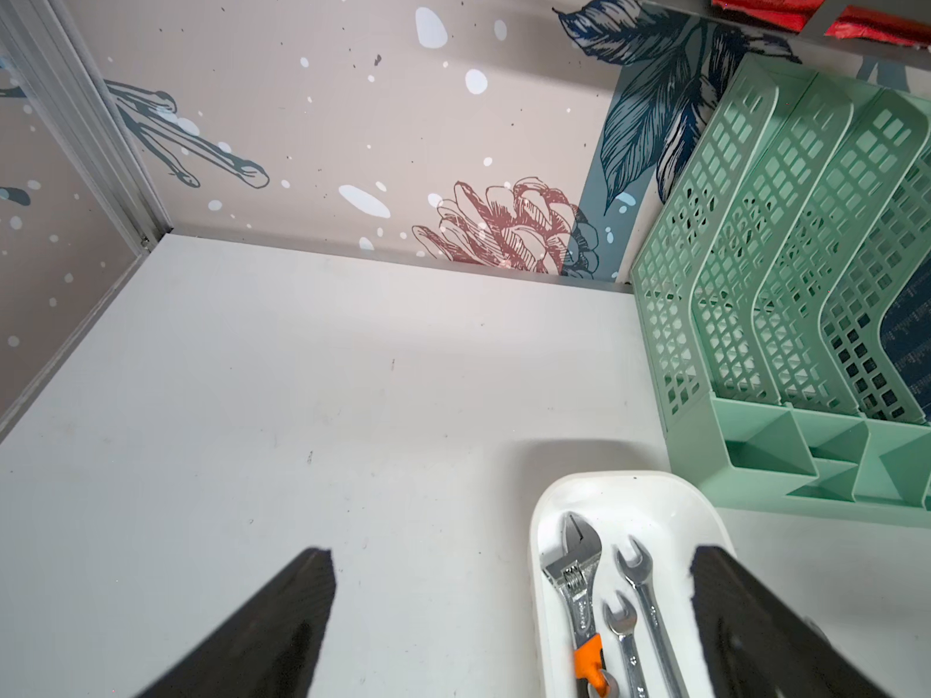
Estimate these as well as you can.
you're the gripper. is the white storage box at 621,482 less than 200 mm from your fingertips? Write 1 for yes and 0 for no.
0
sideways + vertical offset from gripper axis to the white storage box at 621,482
right 94 mm and down 172 mm
